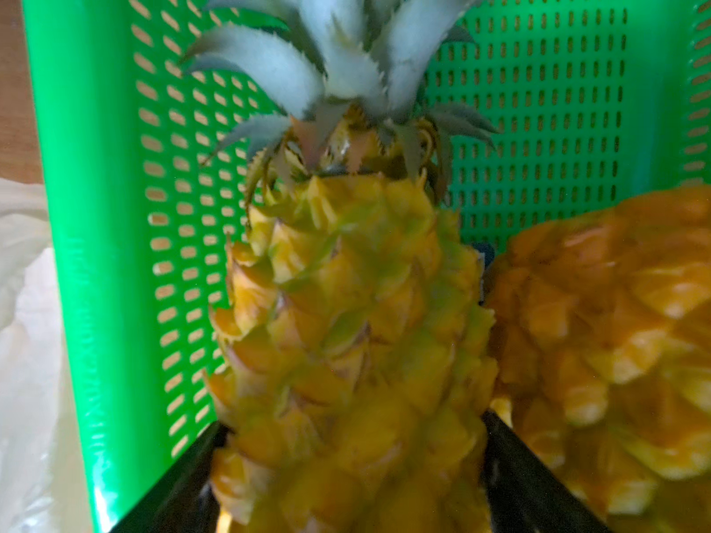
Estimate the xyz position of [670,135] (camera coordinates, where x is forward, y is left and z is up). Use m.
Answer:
(0.149, -0.151, 0.059)

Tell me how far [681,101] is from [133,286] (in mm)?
238

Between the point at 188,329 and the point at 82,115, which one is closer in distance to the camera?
the point at 82,115

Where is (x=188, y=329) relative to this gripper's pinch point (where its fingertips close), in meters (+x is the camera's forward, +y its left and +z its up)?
(0.009, 0.057, 0.029)

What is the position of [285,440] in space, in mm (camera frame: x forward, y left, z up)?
(69, 16, -38)

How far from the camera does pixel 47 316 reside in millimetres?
179

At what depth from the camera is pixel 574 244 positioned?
9.3 centimetres

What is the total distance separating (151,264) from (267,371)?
0.049 meters

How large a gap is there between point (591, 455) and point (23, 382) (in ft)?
0.975

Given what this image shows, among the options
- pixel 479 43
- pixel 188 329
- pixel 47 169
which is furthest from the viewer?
pixel 479 43

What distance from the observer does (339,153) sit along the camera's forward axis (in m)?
0.085

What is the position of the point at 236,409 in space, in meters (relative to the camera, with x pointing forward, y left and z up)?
(0.074, 0.030, -0.034)

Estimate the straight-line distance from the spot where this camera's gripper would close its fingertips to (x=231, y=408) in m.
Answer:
0.039

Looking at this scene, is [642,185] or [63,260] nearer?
[63,260]

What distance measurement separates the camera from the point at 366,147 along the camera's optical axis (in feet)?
0.282

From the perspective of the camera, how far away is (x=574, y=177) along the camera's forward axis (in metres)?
0.162

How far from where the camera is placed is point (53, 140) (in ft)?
0.230

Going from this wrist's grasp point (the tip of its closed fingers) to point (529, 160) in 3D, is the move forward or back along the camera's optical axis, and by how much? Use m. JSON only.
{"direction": "forward", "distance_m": 0.065}

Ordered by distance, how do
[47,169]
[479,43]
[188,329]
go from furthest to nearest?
[479,43]
[188,329]
[47,169]

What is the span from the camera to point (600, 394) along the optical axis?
0.272ft

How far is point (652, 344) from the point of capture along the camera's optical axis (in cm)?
7.6

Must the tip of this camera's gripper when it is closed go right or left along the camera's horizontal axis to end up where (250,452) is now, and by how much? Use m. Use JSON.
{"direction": "left", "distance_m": 0.021}

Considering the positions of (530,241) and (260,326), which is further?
(530,241)

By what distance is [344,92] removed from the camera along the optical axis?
0.086 metres

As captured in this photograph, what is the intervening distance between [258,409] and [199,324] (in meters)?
0.053

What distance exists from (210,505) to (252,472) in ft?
0.082
